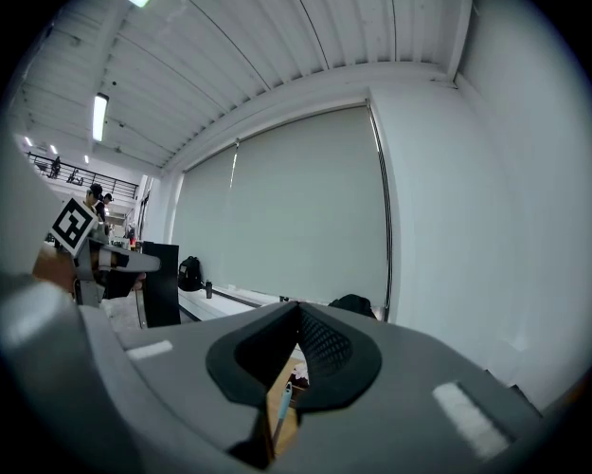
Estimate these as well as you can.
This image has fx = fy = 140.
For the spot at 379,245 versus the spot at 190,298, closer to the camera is the spot at 379,245.
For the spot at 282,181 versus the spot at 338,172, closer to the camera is the spot at 338,172.
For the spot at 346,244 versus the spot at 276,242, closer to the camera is the spot at 346,244.
